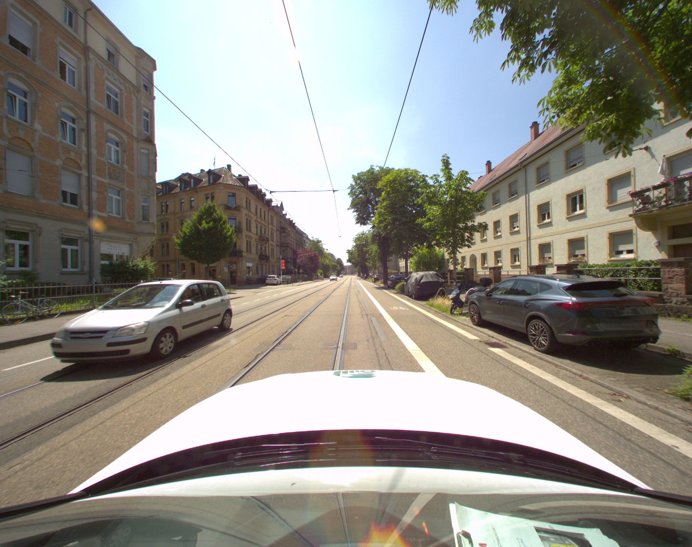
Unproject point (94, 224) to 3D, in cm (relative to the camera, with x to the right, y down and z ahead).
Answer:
(-1712, -311, 1725)

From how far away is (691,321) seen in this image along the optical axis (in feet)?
21.3

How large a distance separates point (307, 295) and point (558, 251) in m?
18.4

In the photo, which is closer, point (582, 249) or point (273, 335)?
point (273, 335)

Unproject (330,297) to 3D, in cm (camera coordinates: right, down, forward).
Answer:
(-138, 172, 1792)

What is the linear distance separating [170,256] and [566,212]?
52.1 meters

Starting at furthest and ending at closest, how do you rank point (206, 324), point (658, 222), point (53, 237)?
point (53, 237) → point (658, 222) → point (206, 324)

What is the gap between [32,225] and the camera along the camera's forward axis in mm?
14112

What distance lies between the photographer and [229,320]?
7732 millimetres

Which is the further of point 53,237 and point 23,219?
point 53,237

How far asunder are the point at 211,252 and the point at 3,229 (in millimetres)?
12897

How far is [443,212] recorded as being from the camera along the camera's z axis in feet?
38.1

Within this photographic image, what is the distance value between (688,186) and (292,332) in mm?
17757

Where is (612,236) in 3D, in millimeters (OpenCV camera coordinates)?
(14812, -1973, 14644)

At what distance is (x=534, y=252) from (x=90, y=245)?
32211 mm

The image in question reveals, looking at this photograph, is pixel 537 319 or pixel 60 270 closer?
pixel 537 319

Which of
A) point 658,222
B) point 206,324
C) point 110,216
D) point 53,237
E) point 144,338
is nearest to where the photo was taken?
point 144,338

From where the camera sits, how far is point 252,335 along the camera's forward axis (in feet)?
21.8

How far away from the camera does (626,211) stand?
13.7 m

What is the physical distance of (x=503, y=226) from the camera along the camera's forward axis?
978 inches

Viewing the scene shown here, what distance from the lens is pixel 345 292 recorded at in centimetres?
2175

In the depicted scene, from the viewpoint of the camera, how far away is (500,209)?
2528cm

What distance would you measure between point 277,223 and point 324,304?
5212 centimetres
